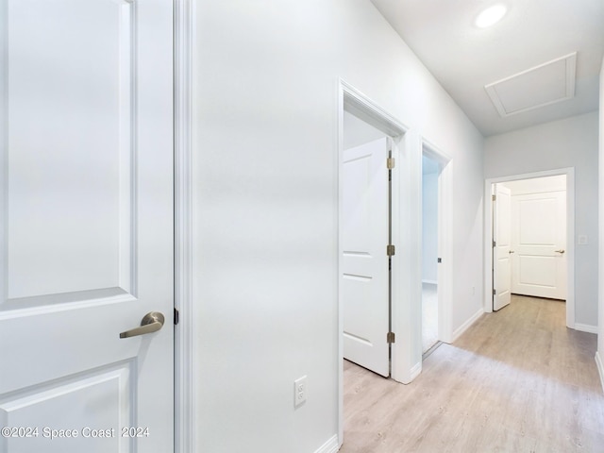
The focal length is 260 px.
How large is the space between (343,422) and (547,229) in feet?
18.5

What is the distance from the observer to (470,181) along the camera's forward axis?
3.65 metres

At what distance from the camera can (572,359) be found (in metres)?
2.54

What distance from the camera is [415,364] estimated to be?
7.34ft

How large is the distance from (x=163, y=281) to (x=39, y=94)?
1.91 feet

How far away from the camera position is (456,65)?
245 centimetres

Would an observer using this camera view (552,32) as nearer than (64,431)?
No

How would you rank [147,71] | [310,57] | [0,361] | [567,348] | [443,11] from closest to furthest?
[0,361]
[147,71]
[310,57]
[443,11]
[567,348]

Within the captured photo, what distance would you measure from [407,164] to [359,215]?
1.92ft

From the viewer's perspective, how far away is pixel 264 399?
1.12m

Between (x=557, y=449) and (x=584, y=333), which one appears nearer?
(x=557, y=449)

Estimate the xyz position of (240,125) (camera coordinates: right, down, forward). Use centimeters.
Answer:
(-24, -40, 104)

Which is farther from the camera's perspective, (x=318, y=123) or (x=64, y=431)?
(x=318, y=123)

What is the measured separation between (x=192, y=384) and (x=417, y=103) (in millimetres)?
2572

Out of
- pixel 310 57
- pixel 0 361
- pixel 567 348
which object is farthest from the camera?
pixel 567 348

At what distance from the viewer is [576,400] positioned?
190cm

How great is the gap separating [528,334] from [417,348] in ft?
6.48

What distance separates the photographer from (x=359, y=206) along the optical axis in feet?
7.89

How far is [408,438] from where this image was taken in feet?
5.12

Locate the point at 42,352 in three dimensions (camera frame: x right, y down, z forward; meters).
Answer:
(-0.65, 0.31, 0.66)

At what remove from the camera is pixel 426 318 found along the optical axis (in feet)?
12.2

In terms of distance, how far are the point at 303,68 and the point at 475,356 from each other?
2994 mm

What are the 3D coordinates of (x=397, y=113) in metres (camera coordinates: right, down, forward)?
(0.74, -0.87, 2.04)
